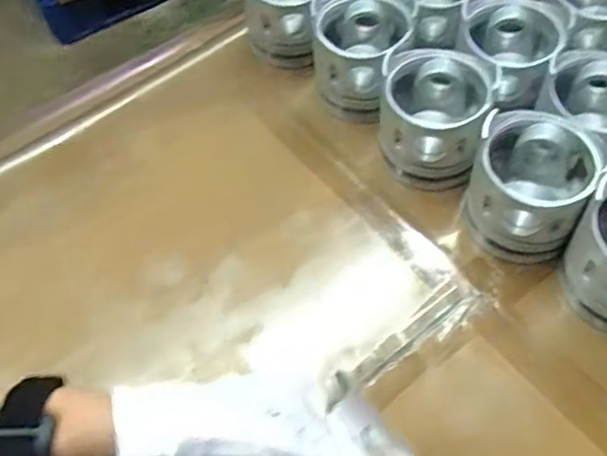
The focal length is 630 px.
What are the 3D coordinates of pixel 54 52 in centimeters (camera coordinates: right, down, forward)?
(-90.1, -63.6, 232.3)

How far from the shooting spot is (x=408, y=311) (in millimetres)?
561

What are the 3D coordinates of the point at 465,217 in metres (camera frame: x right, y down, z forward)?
(0.157, -0.010, 0.607)

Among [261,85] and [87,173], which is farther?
[261,85]

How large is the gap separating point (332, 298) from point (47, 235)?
27.9 centimetres

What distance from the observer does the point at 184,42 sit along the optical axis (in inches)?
30.31

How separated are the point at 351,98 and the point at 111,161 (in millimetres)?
258

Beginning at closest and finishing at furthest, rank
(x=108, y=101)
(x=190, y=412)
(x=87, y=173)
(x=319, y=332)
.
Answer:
(x=190, y=412), (x=319, y=332), (x=87, y=173), (x=108, y=101)

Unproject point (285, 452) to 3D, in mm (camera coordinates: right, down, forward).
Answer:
(-9, 109, 309)

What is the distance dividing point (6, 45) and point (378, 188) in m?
2.167

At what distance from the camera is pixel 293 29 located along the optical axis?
2.350 feet

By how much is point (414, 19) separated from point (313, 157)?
172mm

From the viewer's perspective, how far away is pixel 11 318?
59.4cm

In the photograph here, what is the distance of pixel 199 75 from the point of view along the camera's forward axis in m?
0.750

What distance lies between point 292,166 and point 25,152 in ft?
0.941

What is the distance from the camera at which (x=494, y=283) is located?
56.9cm

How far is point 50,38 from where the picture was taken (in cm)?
232.7

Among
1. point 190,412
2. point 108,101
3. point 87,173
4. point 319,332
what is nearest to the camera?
point 190,412

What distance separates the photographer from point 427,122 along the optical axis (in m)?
0.571

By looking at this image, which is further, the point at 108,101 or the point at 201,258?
the point at 108,101

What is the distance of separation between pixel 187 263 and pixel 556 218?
331 mm

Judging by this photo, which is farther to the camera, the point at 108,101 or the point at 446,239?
the point at 108,101

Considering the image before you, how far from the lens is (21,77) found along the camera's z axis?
2353 millimetres
